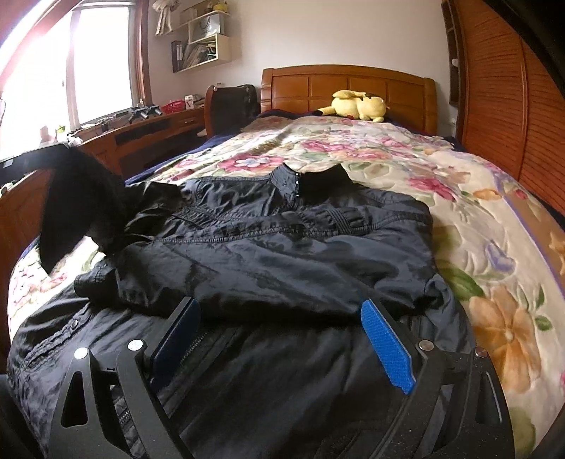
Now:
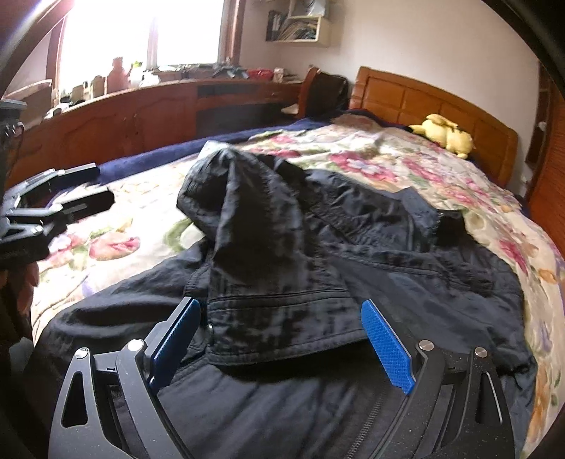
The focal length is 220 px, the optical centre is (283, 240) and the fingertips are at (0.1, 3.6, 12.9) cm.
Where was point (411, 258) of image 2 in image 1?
[249, 224]
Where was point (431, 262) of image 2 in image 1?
[272, 220]
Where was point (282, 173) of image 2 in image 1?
[149, 194]
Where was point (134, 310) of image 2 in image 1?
[55, 310]
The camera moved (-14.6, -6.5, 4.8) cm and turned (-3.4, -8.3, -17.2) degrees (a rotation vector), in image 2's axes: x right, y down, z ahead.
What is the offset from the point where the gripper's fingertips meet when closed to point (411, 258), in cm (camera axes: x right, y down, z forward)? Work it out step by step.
Match in image 1: (249, 224)
Lens distortion: too large to triangulate
Depth ≈ 23.4 cm
Right of the camera ≈ 15.7 cm
Down from the camera ≈ 2.3 cm
Offset = (right, down, depth) − fingertips = (15.7, 2.3, 23.4) − (0.1, 3.6, 12.9) = (15.6, -1.3, 10.5) cm
Between the fingers? no
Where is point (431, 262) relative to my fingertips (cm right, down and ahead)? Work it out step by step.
Match in image 1: (272, 220)
Lens distortion: too large to triangulate
Depth ≈ 23.1 cm
Right of the camera ≈ 18.8 cm
Down from the camera ≈ 2.8 cm
Offset = (right, down, depth) − fingertips = (18.8, 2.8, 23.1) − (0.1, 3.6, 12.9) = (18.7, -0.8, 10.2) cm
Between the fingers? no
